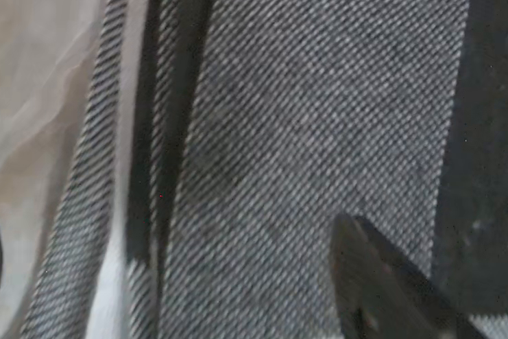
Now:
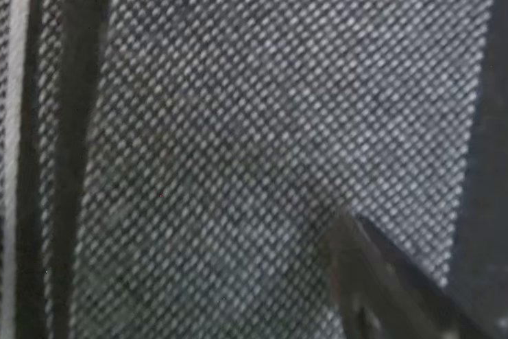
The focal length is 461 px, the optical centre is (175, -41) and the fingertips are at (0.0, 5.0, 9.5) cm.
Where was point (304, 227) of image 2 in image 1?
[343, 143]
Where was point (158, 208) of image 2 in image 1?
[247, 112]
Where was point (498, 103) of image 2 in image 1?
[475, 60]
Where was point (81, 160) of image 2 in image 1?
[195, 71]
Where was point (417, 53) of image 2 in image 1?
[423, 18]
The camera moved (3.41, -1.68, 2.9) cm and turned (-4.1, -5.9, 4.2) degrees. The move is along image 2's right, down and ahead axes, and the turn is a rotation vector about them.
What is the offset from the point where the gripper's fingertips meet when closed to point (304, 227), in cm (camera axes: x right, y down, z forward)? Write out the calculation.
Match in image 1: (343, 143)
Lens distortion: small
Corrected for the turn = (343, 143) rotated by (4.1, 5.9, -4.2) degrees = (406, 98)
Disparity in y = 98 − 227 = -129 px
Pixels from centre = 98 − (-41) = 139 px
Depth = (focal length × move down − pixels from centre × move ahead) / disparity = (461 × (-1.68) − 139 × 2.9) / (-129) = (-774.48 − 403.1) / (-129) = -1177.58 / (-129) = 9.1 cm
Right of the camera ≈ 2.6 cm
Down from the camera ≈ 5.0 cm
Offset = (right, down, depth) − fingertips = (2.6, 5.0, 9.1) − (0.0, 5.0, 9.5) = (2.6, 0.0, -0.4) cm
Is that point where the fingertips would close? maybe
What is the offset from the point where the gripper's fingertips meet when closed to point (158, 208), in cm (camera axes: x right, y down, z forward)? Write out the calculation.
Match in image 1: (247, 112)
Lens distortion: small
Corrected for the turn = (247, 112) rotated by (4.1, 5.9, -4.2) degrees = (305, 72)
Disparity in x = 305 − 158 = 147 px
Pixels from centre = 305 − 175 = 130 px
Depth = (focal length × move right − pixels from centre × move ahead) / disparity = (461 × 3.41 − 130 × 2.9) / 147 = (1572.01 − 377) / 147 = 1195.01 / 147 = 8.1 cm
Right of the camera ≈ -0.3 cm
Down from the camera ≈ 4.1 cm
Offset = (right, down, depth) − fingertips = (-0.3, 4.1, 8.1) − (0.0, 5.0, 9.5) = (-0.3, -0.9, -1.4) cm
Is that point where the fingertips would close? maybe
